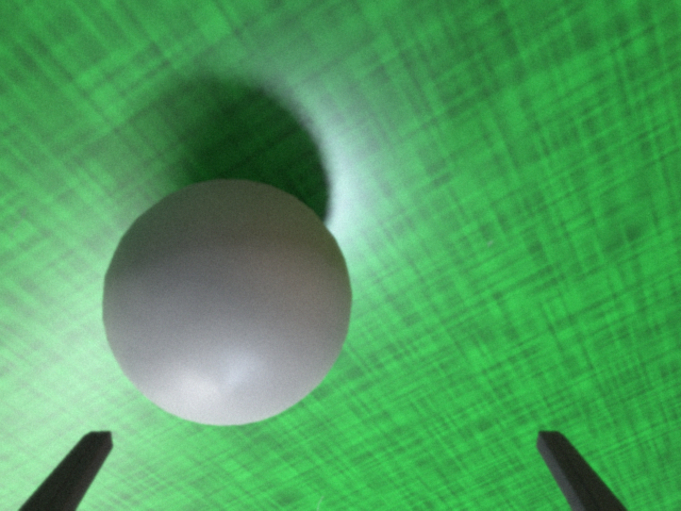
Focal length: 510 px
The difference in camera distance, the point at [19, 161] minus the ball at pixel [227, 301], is 33 millimeters.
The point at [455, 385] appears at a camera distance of 190 millimeters.
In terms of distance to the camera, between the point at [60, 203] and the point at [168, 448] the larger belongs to the point at [168, 448].
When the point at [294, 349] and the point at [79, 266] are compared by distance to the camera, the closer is the point at [294, 349].
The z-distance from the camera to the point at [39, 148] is 126 millimeters.
